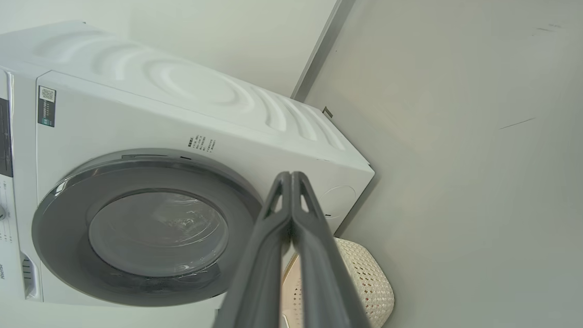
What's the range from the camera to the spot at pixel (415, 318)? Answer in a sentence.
The z-distance from the camera to the spot at pixel (415, 318) is 19.4 in.

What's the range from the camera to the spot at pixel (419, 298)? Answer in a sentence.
The z-distance from the camera to the spot at pixel (419, 298) is 19.5 in.

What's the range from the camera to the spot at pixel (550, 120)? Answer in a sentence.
The z-distance from the camera to the spot at pixel (550, 120) is 15.1 in.

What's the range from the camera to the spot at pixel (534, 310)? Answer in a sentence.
The z-distance from the camera to the spot at pixel (534, 310) is 13.7 in.

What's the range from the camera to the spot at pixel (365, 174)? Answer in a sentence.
The z-distance from the camera to the spot at pixel (365, 174) is 23.1 in.

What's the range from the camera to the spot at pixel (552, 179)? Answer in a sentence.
The z-distance from the camera to the spot at pixel (552, 179) is 14.6 in.

